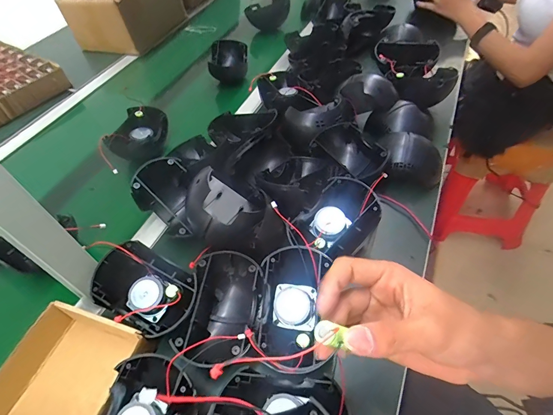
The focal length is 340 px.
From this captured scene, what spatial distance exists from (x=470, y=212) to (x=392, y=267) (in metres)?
1.394

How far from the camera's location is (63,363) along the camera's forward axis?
43.1 cm

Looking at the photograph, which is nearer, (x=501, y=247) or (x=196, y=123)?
(x=196, y=123)

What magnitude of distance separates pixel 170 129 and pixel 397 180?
0.808 m

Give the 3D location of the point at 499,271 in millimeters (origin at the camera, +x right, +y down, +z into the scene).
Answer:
(895, 257, 1345)

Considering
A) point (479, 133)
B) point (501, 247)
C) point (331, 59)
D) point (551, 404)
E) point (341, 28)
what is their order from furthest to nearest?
point (501, 247) → point (479, 133) → point (341, 28) → point (331, 59) → point (551, 404)

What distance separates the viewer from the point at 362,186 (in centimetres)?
47.9

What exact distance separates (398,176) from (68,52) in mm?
1030

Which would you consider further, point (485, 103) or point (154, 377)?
point (485, 103)

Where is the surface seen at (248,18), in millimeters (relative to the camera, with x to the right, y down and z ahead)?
(-82, -558, 992)

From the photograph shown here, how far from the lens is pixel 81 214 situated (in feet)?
1.973

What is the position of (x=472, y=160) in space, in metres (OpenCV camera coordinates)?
(0.609, -0.147, 1.043)

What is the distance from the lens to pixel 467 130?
110.1 cm

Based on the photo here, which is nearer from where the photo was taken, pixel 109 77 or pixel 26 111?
pixel 26 111

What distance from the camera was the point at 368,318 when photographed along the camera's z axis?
0.883ft

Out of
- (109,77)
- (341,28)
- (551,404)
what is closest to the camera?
(551,404)

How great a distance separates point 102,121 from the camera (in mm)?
950

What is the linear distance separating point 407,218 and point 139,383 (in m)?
0.434

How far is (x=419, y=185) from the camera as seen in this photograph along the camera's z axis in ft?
1.846

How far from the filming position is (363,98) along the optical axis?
0.628 meters

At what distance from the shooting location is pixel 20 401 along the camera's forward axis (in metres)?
0.406

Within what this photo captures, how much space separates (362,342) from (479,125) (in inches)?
43.37

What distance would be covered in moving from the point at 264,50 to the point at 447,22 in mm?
515
